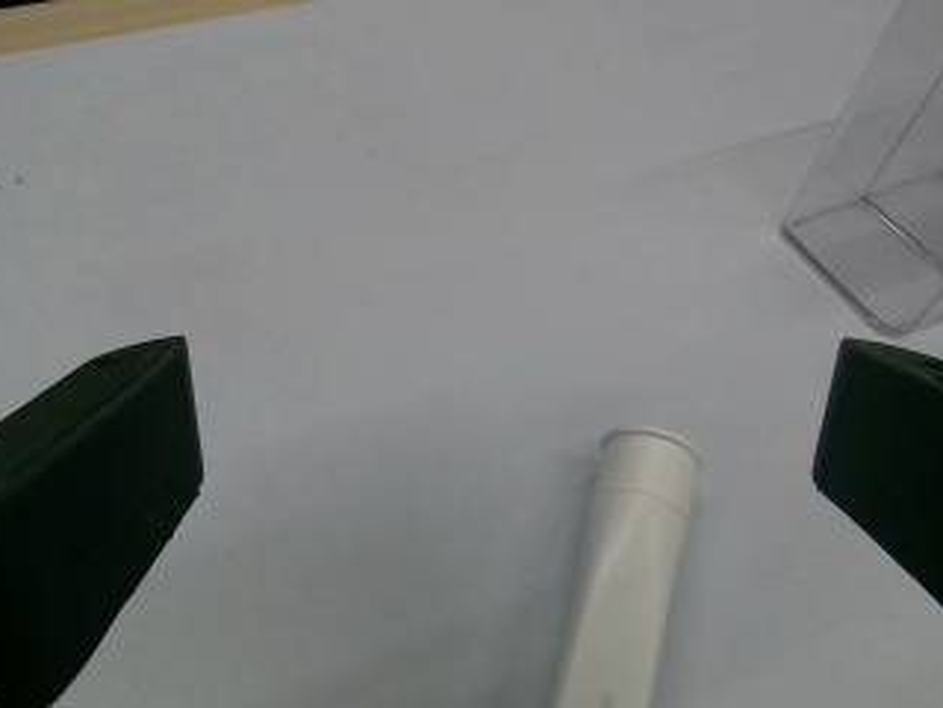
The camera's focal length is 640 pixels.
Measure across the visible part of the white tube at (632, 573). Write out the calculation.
True size ≈ 2.0 cm
Edge pixels: (583, 564), (672, 581)
Size in pixels = sqrt((672 - 583)^2 + (581 - 564)^2) = 91 px
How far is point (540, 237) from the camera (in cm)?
24.0
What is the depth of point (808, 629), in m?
0.16
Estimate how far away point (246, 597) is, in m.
0.16
